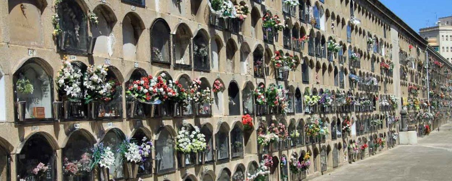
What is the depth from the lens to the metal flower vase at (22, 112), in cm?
833.6
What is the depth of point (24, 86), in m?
8.633
